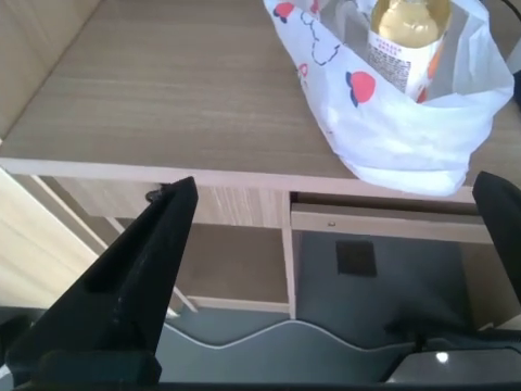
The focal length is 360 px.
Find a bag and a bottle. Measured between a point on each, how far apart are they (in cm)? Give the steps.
Bag: at (405, 142), depth ≈ 30.6 cm
Bottle: at (410, 22), depth ≈ 28.2 cm
Difference across the image ≈ 9.4 cm
Depth difference = 30.6 − 28.2 = 2.4 cm
Distance = √(difference across the image² + depth difference²) = √(9.4² + 2.4²) = 9.7 cm
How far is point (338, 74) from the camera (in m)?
0.309
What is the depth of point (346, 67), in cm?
30.3
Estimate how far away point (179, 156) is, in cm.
38.1
